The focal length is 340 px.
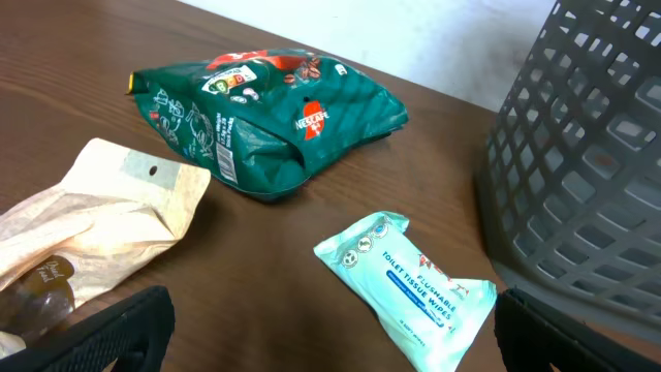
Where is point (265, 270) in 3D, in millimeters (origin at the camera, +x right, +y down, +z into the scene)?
(-51, 64, 256)

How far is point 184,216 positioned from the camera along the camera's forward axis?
0.202 meters

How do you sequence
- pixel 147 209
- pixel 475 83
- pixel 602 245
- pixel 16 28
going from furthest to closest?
pixel 475 83
pixel 16 28
pixel 602 245
pixel 147 209

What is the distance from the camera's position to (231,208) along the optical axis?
0.291m

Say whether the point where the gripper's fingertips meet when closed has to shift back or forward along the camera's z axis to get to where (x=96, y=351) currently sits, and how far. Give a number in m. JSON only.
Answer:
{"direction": "back", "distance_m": 0.028}

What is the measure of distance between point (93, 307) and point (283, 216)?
148 millimetres

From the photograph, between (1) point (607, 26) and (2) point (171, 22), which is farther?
(2) point (171, 22)

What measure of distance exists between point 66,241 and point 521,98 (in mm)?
393

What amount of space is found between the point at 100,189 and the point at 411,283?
0.239 m

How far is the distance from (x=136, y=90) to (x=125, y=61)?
0.401 ft

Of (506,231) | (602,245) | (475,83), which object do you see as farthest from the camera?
(475,83)

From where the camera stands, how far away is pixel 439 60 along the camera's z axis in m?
0.565

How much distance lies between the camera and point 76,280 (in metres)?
0.197

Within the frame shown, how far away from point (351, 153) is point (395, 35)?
27.9 cm

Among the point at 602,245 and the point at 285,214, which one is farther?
the point at 285,214

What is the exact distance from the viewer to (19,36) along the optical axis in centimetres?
39.1

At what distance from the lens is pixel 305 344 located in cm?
22.4

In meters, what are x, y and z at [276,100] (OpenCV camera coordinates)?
(-0.051, -0.077, 0.302)

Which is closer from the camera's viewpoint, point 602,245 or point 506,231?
point 602,245

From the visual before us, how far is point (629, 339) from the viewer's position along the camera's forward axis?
0.965 ft

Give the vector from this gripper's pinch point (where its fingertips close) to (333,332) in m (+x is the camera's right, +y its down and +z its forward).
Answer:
(0.001, 0.068, 0.139)

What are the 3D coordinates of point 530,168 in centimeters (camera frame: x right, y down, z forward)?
(16.4, -1.5, 27.8)

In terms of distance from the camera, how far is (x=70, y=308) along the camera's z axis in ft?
0.658

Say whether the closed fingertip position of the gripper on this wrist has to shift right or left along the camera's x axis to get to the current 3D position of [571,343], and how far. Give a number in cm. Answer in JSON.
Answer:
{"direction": "right", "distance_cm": 4.7}

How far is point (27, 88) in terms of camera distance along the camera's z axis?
1.089 ft

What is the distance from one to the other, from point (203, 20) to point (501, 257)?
0.565m

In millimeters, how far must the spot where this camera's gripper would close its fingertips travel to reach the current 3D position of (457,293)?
154
